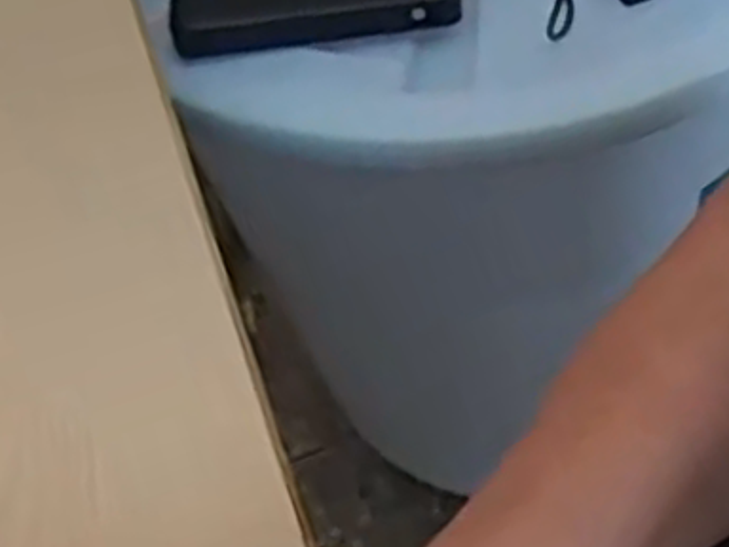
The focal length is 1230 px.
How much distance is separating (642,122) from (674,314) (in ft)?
0.901

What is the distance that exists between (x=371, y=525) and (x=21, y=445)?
2.584ft

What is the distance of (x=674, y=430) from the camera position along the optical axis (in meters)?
0.357

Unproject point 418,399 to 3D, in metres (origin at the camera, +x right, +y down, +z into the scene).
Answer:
(0.046, 0.103, 1.032)

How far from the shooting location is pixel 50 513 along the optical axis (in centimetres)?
44.7

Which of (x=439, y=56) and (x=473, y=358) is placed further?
(x=473, y=358)

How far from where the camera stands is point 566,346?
0.877m

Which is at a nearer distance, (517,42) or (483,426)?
(517,42)

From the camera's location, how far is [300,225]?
924 millimetres

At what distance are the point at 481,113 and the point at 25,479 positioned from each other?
29.5cm

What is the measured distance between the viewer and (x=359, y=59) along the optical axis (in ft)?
2.201

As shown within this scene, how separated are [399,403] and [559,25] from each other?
47.8 centimetres

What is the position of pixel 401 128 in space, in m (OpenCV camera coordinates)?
(0.019, -0.075, 0.634)

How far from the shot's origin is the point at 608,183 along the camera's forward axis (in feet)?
2.633

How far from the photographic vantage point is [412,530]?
121.2cm

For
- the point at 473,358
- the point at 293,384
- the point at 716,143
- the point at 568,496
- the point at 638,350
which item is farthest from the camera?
the point at 293,384

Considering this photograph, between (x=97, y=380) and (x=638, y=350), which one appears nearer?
(x=638, y=350)

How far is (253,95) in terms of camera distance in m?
0.660

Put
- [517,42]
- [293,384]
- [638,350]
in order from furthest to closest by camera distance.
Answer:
[293,384] → [517,42] → [638,350]

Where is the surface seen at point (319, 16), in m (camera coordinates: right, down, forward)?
(-0.025, -0.141, 0.675)

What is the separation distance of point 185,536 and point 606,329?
158 millimetres

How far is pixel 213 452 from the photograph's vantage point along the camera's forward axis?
1.468 ft

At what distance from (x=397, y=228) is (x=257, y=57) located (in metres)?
0.211
